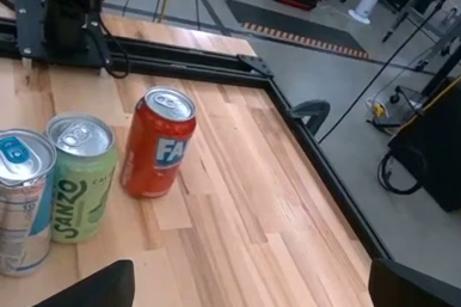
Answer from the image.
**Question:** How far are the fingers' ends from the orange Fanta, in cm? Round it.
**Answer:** 31 cm

